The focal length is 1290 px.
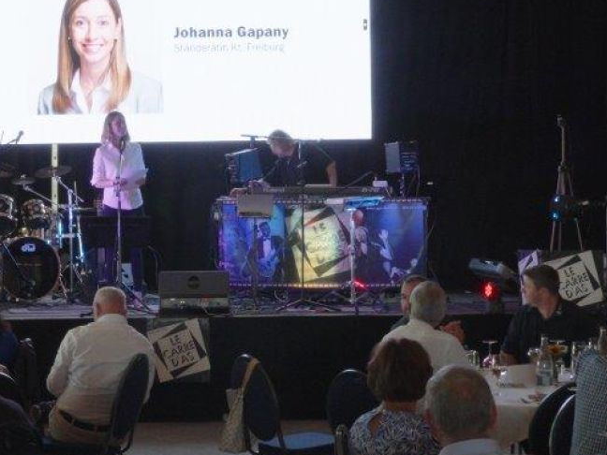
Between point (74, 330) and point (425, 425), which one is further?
point (74, 330)

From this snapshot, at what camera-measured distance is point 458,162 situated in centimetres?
1308

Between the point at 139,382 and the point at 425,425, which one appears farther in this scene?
the point at 139,382

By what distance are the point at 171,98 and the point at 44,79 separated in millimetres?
1229

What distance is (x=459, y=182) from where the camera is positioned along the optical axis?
1309 centimetres

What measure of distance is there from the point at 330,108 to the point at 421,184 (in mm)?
1267

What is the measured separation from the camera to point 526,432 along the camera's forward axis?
6.10 m

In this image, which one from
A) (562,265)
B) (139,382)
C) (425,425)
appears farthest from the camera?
(562,265)

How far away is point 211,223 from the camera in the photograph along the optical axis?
12.5 metres

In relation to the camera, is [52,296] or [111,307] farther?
[52,296]

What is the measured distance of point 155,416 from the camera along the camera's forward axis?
965 centimetres

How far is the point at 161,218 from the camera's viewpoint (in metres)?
12.8

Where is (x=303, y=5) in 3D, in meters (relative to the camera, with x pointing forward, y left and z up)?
(12.30, 0.00, 2.12)

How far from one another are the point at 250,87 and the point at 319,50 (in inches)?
29.6

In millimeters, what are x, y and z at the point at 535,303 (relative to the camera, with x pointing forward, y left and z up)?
(7669, -1350, -446)

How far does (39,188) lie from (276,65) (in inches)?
105

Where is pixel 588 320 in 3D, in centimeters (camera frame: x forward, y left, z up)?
(783, -169, -55)

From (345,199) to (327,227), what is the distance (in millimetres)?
298

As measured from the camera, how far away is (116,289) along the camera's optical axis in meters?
7.06

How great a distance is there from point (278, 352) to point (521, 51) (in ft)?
15.9

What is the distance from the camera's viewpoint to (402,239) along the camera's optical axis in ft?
37.7

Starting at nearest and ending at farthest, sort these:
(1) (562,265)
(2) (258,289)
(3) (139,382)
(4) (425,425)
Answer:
(4) (425,425), (3) (139,382), (1) (562,265), (2) (258,289)

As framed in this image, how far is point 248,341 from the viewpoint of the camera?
9.66m
